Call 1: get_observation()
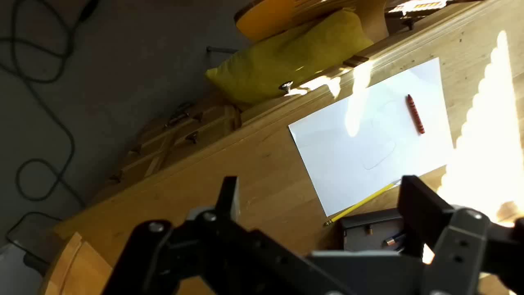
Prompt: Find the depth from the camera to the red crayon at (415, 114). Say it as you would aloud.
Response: Fifty-five centimetres.

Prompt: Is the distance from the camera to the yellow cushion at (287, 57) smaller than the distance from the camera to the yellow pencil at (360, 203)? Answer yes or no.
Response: No.

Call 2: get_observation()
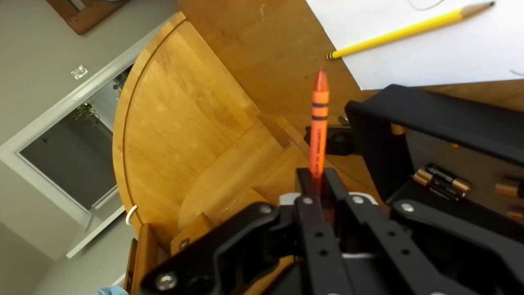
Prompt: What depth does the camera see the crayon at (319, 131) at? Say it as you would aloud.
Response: Fifteen centimetres.

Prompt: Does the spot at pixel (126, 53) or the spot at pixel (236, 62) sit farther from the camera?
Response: The spot at pixel (126, 53).

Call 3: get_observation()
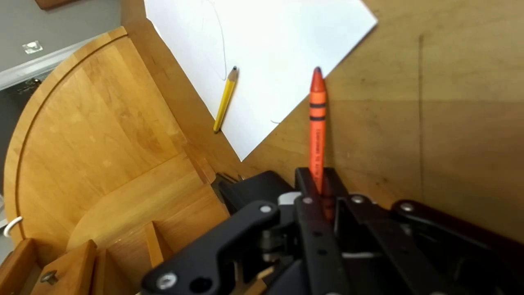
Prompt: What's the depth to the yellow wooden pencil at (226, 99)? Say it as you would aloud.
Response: Twenty-eight centimetres.

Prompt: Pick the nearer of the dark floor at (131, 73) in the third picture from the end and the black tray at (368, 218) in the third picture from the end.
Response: The black tray.

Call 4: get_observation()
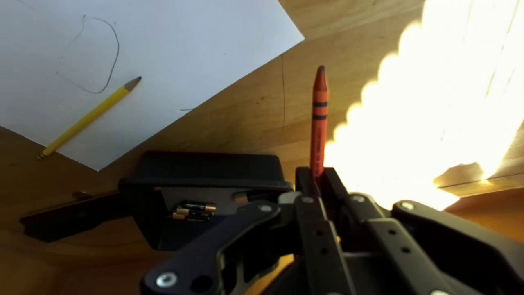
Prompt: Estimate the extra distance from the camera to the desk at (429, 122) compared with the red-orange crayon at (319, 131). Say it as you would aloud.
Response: Sixteen centimetres.

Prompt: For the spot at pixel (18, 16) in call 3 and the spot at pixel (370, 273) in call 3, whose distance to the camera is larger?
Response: The spot at pixel (18, 16) in call 3.

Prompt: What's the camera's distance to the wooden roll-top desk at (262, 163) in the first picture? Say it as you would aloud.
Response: Fifty-five centimetres.

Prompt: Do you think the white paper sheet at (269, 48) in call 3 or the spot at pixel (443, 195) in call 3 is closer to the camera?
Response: The spot at pixel (443, 195) in call 3.

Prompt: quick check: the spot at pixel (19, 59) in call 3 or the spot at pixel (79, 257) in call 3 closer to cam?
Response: The spot at pixel (79, 257) in call 3.

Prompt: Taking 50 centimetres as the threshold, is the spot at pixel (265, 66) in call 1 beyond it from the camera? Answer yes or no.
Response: Yes.

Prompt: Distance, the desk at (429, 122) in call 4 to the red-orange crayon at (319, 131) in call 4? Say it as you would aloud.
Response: Twenty-one centimetres.

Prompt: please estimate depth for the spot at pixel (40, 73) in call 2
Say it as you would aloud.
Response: Two hundred forty-eight centimetres.

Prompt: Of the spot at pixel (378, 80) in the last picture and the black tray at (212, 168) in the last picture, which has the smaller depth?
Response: The spot at pixel (378, 80) in the last picture.

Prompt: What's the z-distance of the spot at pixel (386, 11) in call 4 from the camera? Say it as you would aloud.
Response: Twenty-two centimetres.

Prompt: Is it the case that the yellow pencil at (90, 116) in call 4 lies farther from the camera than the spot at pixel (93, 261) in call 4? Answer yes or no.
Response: No.

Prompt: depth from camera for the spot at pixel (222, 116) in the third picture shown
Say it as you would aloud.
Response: Thirty-two centimetres.

